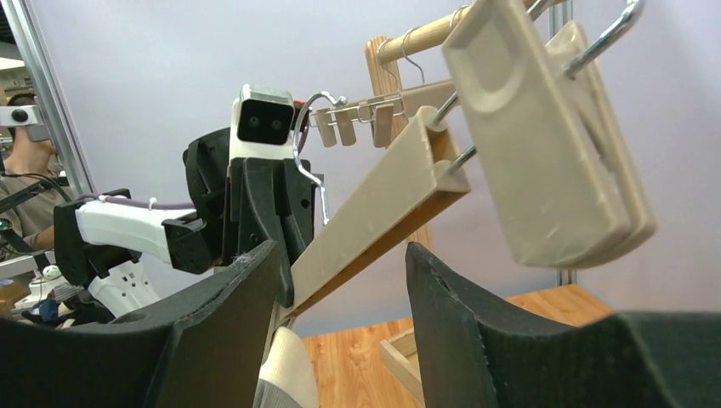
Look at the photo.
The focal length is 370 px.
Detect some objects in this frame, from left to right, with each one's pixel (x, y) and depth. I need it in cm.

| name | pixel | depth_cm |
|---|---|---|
| wooden clothes rack | [382, 53] | 54.4 |
| wooden tray | [568, 304] | 78.4 |

